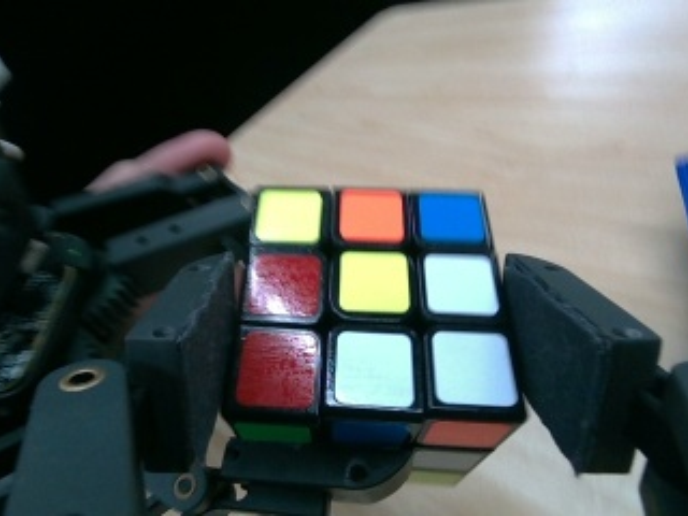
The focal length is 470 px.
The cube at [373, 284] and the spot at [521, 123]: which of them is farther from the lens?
the spot at [521, 123]

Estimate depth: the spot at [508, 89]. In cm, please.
38 centimeters

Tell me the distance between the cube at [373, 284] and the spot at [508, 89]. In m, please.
0.34 meters

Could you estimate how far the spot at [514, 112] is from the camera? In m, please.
0.35 meters

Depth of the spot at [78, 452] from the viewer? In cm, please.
5 centimeters

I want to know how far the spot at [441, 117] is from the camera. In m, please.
0.39 meters

